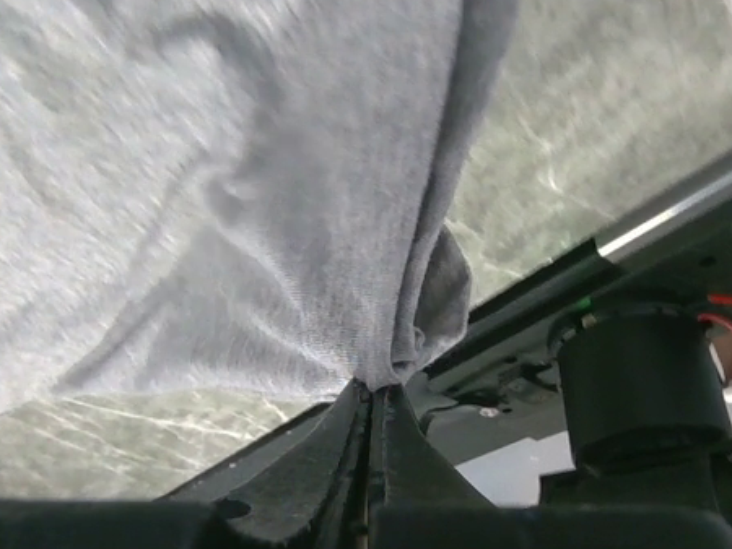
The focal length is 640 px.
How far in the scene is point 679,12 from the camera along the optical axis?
6.75 inches

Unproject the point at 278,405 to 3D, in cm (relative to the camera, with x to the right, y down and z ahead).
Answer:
(-5.1, 7.8, 37.8)

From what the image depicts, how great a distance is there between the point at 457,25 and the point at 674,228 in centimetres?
12.4

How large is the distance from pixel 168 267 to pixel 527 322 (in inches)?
6.21

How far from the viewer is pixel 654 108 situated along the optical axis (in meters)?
0.197

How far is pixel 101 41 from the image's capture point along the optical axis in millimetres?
183

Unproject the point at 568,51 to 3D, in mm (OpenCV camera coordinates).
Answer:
(58, -64, 183)

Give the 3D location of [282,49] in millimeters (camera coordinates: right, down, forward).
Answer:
(-23, -63, 185)

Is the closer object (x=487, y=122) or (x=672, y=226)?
(x=487, y=122)

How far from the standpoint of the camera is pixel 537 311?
0.283 metres

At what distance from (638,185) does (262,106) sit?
13.2cm

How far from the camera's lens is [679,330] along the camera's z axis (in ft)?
0.809

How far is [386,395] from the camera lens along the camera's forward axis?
12.8 cm

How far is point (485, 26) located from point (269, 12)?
58 millimetres

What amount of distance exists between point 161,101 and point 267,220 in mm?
52

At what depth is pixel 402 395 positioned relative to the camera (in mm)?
129

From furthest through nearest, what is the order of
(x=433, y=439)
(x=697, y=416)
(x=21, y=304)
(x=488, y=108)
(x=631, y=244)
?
(x=433, y=439) → (x=21, y=304) → (x=631, y=244) → (x=697, y=416) → (x=488, y=108)

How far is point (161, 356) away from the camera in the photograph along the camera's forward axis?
1.003 feet

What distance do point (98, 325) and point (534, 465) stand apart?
11.56 inches

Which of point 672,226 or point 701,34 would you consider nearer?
point 701,34

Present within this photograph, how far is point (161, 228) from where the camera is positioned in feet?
0.828

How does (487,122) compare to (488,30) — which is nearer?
(488,30)

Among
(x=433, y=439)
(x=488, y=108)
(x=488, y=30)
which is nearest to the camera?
(x=488, y=30)
